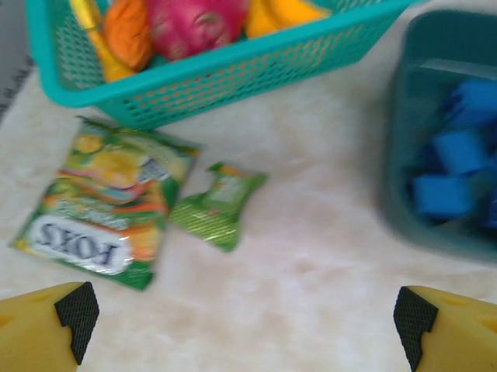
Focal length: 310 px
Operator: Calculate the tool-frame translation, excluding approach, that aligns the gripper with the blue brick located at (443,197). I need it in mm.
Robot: To center the blue brick located at (443,197) on the tool axis, the gripper moves 167 millimeters right and 47 millimeters down.
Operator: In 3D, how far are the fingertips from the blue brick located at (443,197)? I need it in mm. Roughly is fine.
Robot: Measured from the fingertips, the blue brick located at (443,197) is 236 millimeters away.
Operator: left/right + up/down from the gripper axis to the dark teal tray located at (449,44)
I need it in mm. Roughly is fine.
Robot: In the plane at right angles to the fingers, the tool must move to align with the dark teal tray located at (449,44) by 214 millimeters right and 69 millimeters up.
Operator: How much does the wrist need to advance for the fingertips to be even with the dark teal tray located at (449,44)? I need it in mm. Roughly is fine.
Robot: For the fingertips to be even with the dark teal tray located at (449,44), the arm must advance 286 millimeters.
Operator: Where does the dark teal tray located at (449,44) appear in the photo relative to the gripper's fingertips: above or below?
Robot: The dark teal tray located at (449,44) appears above the gripper's fingertips in the photo.
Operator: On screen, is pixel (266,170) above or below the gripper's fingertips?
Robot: Pixel (266,170) appears above the gripper's fingertips in the shot.
